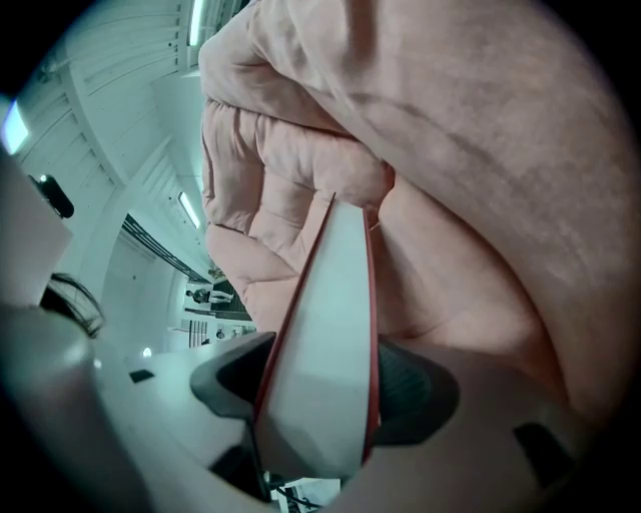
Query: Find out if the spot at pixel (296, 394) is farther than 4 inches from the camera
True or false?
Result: False
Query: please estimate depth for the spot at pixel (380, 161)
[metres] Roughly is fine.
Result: 0.18
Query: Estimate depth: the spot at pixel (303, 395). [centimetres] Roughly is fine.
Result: 6
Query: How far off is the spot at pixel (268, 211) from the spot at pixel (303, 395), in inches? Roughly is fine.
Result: 15
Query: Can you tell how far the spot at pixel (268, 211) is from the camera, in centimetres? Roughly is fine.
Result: 36
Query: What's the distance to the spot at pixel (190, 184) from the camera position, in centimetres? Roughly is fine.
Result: 241
